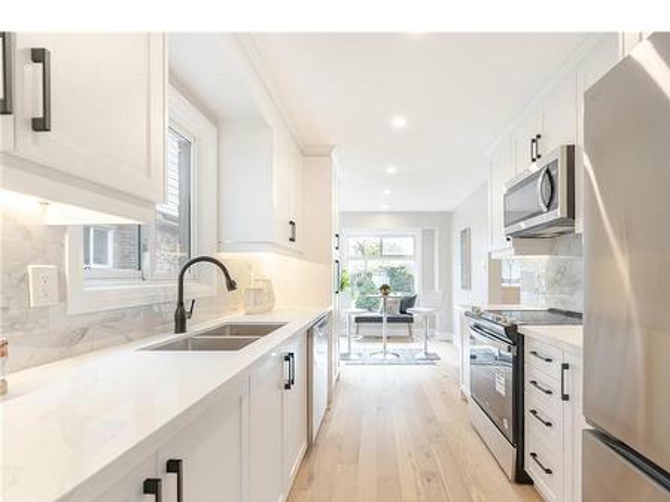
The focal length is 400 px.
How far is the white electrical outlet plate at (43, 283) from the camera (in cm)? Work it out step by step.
Edges: (42, 264), (42, 307)
Actual size ≈ 12.5 cm
Size in pixels = 307 - 264 = 43 px
Depth = focal length × actual size / size in pixels = 400 × 12.5 / 43 = 116.3 cm
